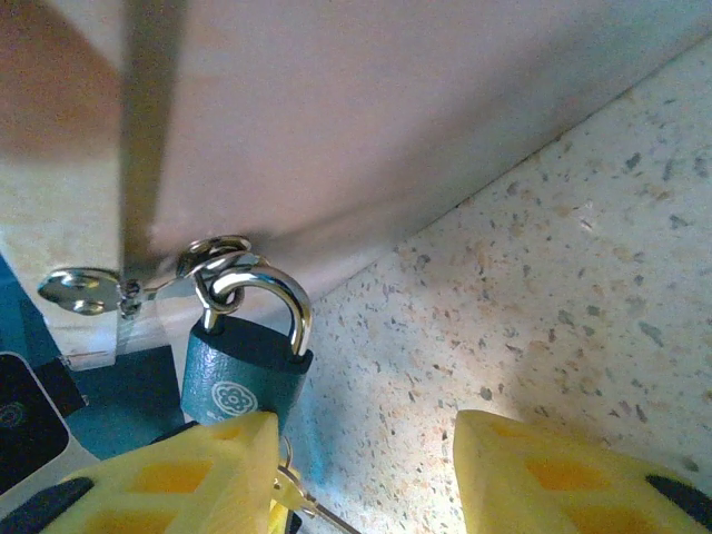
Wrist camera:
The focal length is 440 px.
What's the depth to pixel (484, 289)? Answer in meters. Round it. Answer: 0.10 meters
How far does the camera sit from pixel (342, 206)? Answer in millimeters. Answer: 80 millimeters
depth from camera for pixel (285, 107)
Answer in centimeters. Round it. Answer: 5 centimeters
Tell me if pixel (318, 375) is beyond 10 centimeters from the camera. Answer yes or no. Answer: Yes
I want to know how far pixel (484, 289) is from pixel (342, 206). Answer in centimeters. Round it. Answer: 4 centimeters
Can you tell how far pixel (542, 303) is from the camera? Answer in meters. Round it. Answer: 0.09 meters
